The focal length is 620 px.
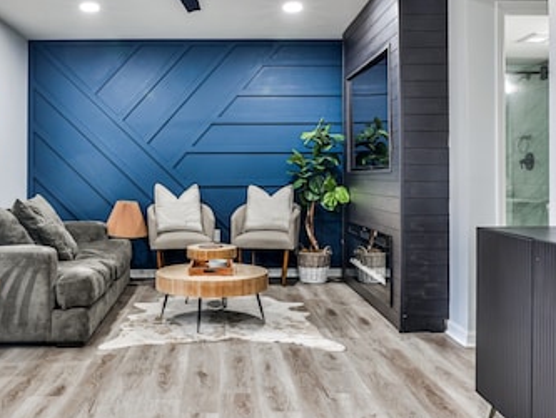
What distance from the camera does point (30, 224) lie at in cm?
460

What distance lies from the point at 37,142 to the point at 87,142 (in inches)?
22.2

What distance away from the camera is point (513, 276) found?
8.45 feet

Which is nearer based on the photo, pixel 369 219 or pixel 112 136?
pixel 369 219

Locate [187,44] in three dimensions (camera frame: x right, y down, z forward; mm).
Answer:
(-1006, -1823, 6842)

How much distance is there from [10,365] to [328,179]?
3.85 meters

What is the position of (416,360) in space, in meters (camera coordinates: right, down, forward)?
(0.82, 0.91, 3.84)

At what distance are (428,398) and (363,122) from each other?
3359mm

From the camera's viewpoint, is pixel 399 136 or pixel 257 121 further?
pixel 257 121

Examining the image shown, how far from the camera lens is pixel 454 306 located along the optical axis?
4426 millimetres

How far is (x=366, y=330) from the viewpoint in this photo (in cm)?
458

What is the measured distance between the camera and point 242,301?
546 cm

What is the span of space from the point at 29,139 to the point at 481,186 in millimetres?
4837

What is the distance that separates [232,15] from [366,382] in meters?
3.80

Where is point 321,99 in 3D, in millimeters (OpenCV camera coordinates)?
(469, -1213, 6977)

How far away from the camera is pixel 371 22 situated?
5429 millimetres

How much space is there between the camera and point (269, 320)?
4.80 m

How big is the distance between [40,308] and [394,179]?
2667mm

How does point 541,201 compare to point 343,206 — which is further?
point 343,206

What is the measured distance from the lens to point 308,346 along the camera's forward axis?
4077 mm

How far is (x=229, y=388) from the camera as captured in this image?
127 inches

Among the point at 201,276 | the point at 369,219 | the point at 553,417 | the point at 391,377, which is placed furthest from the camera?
the point at 369,219

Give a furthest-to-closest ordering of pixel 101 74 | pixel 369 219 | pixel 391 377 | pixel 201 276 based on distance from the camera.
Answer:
1. pixel 101 74
2. pixel 369 219
3. pixel 201 276
4. pixel 391 377
